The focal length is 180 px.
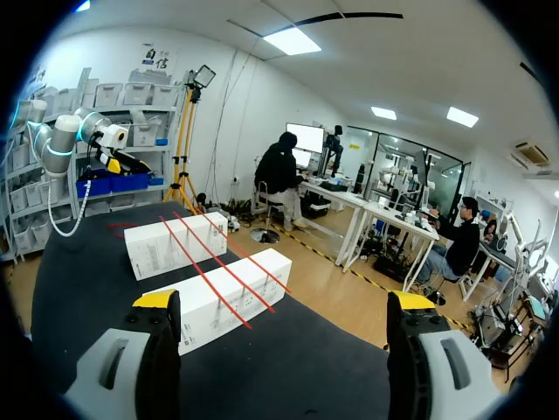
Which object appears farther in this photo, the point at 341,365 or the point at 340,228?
the point at 340,228

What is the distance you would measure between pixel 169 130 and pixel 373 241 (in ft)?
10.46

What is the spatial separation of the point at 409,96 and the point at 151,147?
3923 mm

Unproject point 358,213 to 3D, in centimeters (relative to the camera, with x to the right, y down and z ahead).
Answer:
(73.4, -1.1, 172.2)

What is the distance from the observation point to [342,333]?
31.9 centimetres

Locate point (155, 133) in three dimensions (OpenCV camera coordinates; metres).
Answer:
(-1.234, -0.775, 1.329)

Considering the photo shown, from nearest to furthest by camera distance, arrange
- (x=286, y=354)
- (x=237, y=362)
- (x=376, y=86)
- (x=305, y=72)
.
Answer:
(x=237, y=362), (x=286, y=354), (x=376, y=86), (x=305, y=72)

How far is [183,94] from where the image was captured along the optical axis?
1.59 metres

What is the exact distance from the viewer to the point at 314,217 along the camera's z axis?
10.971ft

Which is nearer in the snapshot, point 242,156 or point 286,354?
point 286,354

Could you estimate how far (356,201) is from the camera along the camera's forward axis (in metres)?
1.73

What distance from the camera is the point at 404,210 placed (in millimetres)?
2510

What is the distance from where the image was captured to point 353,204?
1.70 meters

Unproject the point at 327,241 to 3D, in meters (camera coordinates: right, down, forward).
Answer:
(0.586, 0.380, 2.462)

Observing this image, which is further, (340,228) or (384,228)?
(340,228)

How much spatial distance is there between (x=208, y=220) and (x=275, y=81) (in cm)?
343.2

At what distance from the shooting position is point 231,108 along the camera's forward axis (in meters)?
2.44

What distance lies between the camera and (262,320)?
1.079ft

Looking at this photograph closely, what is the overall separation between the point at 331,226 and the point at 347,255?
114.6cm

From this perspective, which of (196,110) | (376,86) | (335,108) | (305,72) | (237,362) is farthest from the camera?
(335,108)

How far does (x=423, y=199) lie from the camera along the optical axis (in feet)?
5.28

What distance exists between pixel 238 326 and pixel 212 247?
0.24m

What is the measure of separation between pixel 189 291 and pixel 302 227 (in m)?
2.41
